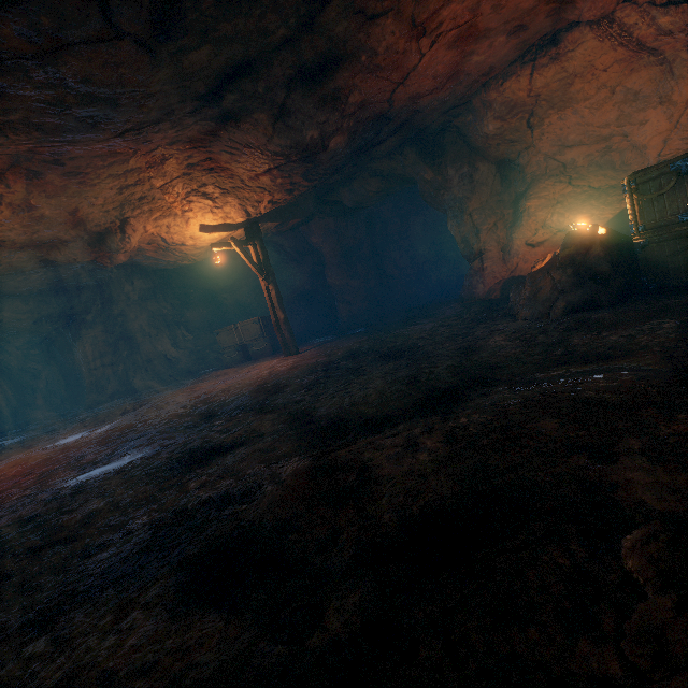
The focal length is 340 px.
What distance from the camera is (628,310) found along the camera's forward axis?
4.55 m

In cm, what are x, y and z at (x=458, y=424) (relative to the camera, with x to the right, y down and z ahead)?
(86, 60, 257)

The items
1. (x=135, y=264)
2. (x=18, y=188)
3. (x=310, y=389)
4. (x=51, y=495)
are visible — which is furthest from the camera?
(x=135, y=264)

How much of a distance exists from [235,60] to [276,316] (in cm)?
766

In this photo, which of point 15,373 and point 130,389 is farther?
point 15,373

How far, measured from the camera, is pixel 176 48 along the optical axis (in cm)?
423

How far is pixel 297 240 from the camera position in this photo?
15805 mm

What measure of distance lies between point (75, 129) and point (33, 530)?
5.54m

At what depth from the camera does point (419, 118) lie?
348 inches

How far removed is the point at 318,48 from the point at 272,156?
2.41 meters

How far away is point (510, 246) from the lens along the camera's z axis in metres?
10.0

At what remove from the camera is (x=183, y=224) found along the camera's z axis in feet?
33.8

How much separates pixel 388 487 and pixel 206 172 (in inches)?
356

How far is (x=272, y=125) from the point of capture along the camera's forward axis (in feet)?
21.1

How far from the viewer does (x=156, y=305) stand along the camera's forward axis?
17.0m

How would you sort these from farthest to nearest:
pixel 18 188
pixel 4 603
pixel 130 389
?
pixel 130 389, pixel 18 188, pixel 4 603

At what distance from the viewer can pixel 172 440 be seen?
5277 millimetres

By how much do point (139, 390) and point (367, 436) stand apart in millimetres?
15825

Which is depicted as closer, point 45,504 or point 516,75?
point 45,504

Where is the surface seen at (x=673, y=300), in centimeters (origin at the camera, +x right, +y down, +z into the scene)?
(437, -58, 456)

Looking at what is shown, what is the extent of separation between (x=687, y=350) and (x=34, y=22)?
6.57m

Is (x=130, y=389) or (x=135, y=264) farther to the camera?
(x=130, y=389)

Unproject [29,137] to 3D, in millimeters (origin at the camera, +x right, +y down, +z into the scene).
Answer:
(-4670, -3074, 5109)
